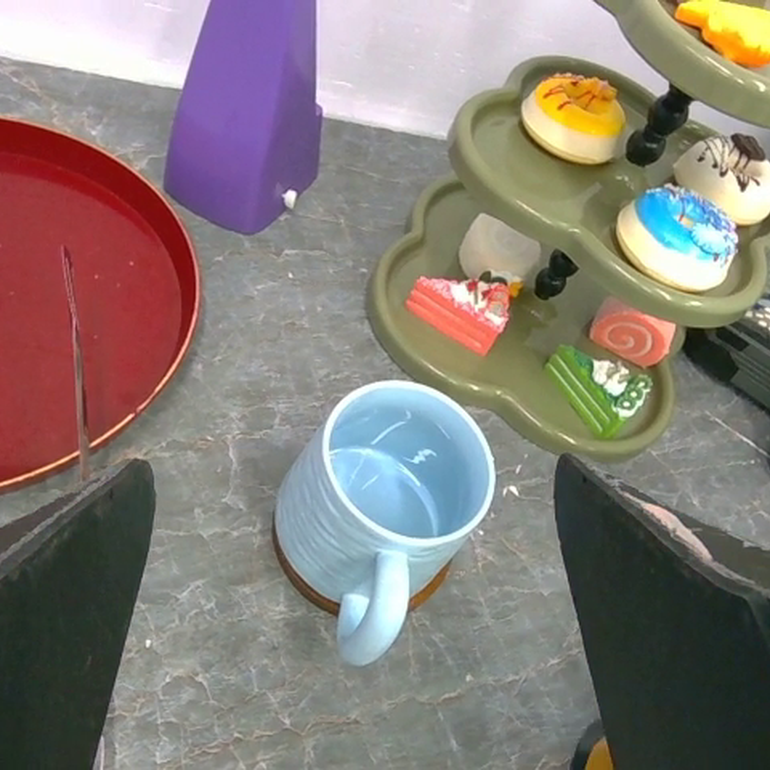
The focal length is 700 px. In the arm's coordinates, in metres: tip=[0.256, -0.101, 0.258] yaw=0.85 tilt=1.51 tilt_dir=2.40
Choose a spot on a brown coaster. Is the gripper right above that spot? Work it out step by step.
Brown coaster: at (313, 597)
Going straight down, the gripper lands at: (228, 710)
Error right in the image ≈ 0.038 m
Error up in the image ≈ 0.056 m
Image right, in the arm's axes = (cos(yaw), sin(yaw)) = (cos(0.85), sin(0.85)) = (0.660, 0.751)
Image up, in the arm's axes = (-sin(yaw), cos(yaw)) = (-0.751, 0.660)
Move = error right × image right + error up × image up = 0.038 × (0.660, 0.751) + 0.056 × (-0.751, 0.660) = (-0.017, 0.065) m
New position = tip + move = (0.256, -0.101) + (-0.017, 0.065) = (0.239, -0.036) m
Length of the move = √((-0.017)² + 0.065²) = 0.067 m
Lined up (within 0.02 m)? 0.067 ≥ 0.02, so no
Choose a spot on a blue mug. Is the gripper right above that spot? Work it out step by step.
Blue mug: at (390, 482)
Going straight down, the gripper lands at: (228, 710)
Error right in the image ≈ 0.083 m
Error up in the image ≈ 0.129 m
Image right, in the arm's axes = (cos(yaw), sin(yaw)) = (cos(0.85), sin(0.85)) = (0.660, 0.751)
Image up, in the arm's axes = (-sin(yaw), cos(yaw)) = (-0.751, 0.660)
Move = error right × image right + error up × image up = 0.083 × (0.660, 0.751) + 0.129 × (-0.751, 0.660) = (-0.042, 0.147) m
New position = tip + move = (0.256, -0.101) + (-0.042, 0.147) = (0.214, 0.046) m
Length of the move = √((-0.042)² + 0.147²) = 0.153 m
Lined up (within 0.02 m)? 0.153 ≥ 0.02, so no
